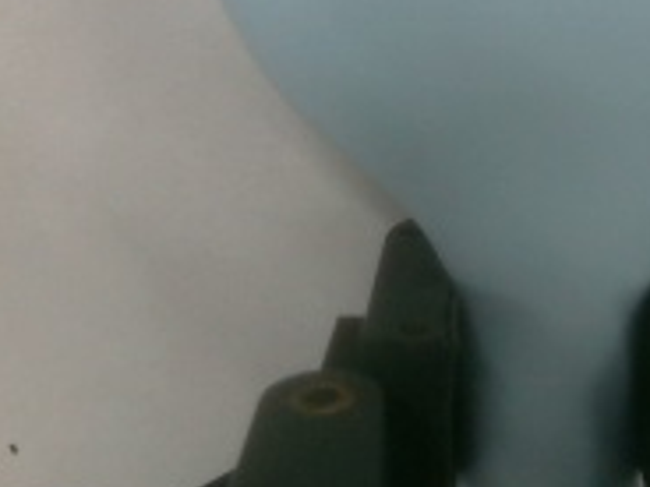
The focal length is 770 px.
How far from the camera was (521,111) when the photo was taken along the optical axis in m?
0.076

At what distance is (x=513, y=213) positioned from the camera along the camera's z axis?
80 millimetres

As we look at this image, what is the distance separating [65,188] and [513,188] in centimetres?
6.9

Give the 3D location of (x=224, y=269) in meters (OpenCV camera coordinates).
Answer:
(-0.014, 0.004, 0.117)

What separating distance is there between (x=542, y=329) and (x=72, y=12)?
0.260 feet

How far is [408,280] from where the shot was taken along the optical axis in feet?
0.271

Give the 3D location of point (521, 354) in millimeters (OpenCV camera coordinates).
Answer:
(21, 12, 82)

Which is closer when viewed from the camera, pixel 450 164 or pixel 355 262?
pixel 450 164

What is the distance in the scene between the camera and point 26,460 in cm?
12.9

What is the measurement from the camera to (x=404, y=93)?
8.0 cm

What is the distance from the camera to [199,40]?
11.1 cm

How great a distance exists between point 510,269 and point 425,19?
0.091 feet

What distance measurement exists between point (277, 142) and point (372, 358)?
47 millimetres

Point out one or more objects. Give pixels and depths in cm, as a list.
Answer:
- hairbrush [574, 22]: 7.2 cm

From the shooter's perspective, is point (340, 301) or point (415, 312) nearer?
point (415, 312)

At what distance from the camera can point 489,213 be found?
0.081 meters

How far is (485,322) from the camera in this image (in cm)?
8.3
